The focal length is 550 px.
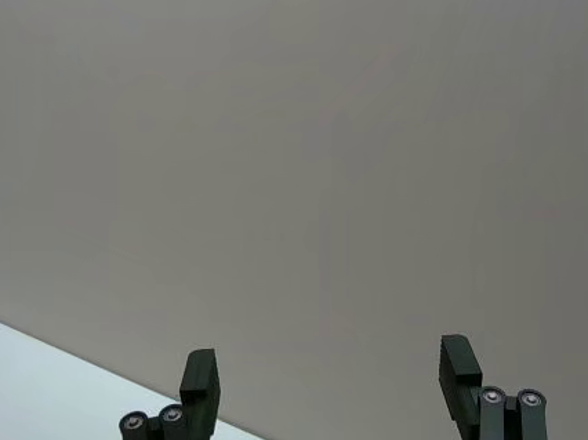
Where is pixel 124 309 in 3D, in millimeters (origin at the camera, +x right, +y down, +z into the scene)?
(-172, 91, 565)

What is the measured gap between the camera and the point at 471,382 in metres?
0.149

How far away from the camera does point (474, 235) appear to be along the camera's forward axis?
14.81 inches

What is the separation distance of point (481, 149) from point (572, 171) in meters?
0.059

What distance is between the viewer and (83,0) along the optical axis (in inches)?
19.90

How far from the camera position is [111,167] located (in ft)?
1.756

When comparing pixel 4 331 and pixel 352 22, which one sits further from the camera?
pixel 4 331

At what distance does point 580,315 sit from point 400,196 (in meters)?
0.143

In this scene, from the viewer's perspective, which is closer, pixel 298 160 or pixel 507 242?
pixel 507 242

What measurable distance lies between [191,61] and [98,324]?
0.301 m

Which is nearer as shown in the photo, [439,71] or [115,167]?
[439,71]

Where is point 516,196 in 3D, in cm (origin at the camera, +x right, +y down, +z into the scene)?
(14.9, -1.6, 35.7)

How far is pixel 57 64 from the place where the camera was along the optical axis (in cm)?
53.9

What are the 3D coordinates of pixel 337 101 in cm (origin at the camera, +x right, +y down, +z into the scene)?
(3.3, -9.0, 40.8)

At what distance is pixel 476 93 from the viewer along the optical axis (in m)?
0.357

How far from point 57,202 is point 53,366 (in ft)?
0.560

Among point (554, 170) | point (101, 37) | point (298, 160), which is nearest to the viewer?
point (554, 170)

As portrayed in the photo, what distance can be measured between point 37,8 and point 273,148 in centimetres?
29.4

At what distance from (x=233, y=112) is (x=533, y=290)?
0.270 metres

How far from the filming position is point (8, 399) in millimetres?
466

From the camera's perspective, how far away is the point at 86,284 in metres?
0.586

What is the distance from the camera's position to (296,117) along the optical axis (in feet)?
1.407

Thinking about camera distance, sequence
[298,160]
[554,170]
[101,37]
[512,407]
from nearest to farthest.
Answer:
[512,407] < [554,170] < [298,160] < [101,37]
